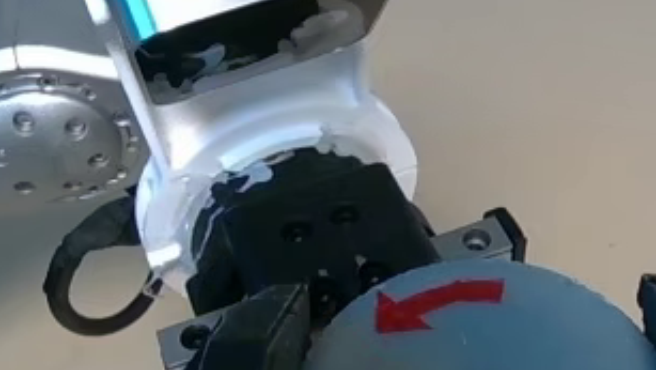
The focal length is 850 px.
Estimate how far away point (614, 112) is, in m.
0.487
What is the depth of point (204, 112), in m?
0.176
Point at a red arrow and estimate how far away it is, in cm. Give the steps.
Pixel: (439, 302)
Opposite edges: (375, 315), (504, 294)
Apparent size = sqrt((504 - 375)^2 + (315 - 294)^2) = 131 px
True size: about 1.8 cm
Depth = focal length * true size / apparent size = 850 * 1.8 / 131 = 11.7 cm
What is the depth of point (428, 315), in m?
0.114
